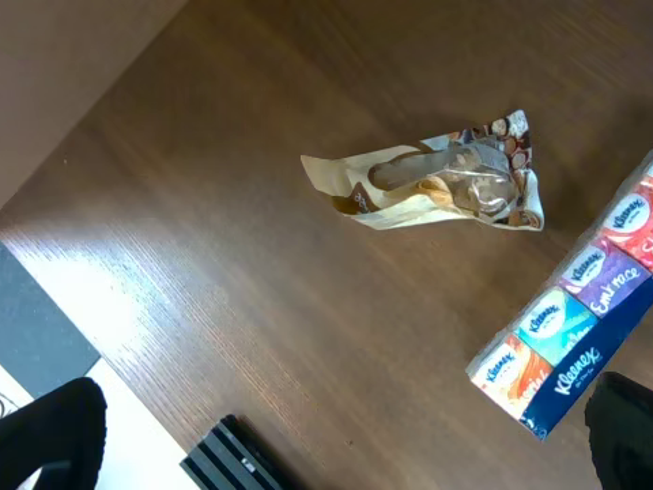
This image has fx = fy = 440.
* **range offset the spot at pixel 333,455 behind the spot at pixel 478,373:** 0.07 metres
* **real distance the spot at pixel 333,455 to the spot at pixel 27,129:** 0.46 metres
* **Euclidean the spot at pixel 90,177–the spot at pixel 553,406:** 0.52 metres
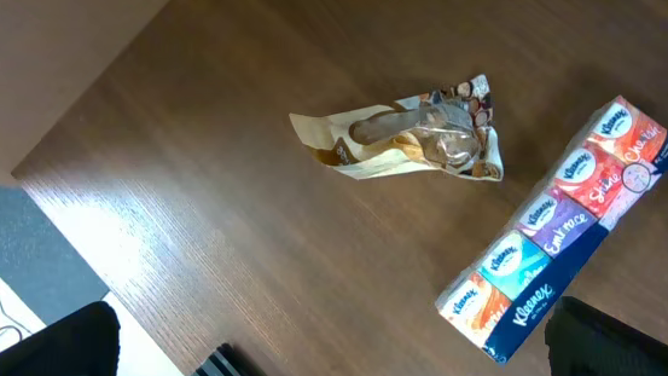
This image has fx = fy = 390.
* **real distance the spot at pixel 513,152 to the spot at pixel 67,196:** 0.54 metres
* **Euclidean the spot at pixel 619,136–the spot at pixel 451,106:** 0.16 metres
